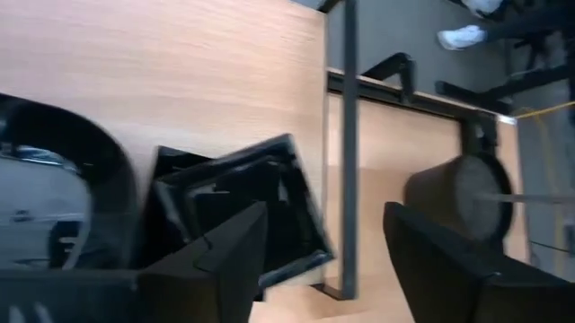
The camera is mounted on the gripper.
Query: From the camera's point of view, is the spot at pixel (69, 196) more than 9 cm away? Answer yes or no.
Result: Yes
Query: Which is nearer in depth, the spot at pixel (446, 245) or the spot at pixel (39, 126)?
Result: spot at pixel (446, 245)
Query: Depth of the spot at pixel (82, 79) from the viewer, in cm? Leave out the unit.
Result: 14.4
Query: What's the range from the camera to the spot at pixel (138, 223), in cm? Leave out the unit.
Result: 12.1
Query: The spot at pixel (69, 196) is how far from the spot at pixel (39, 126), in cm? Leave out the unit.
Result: 2.9
